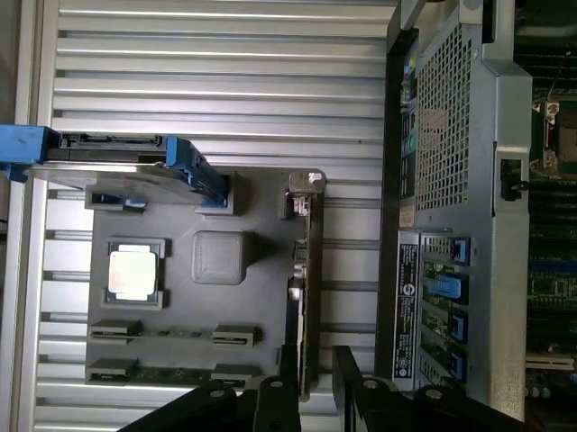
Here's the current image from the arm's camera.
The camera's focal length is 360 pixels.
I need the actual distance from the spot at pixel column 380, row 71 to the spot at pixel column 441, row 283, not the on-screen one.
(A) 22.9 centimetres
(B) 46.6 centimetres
A
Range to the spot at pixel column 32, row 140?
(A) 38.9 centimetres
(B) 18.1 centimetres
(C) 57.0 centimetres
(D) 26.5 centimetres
B
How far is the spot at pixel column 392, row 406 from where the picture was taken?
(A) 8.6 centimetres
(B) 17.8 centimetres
A
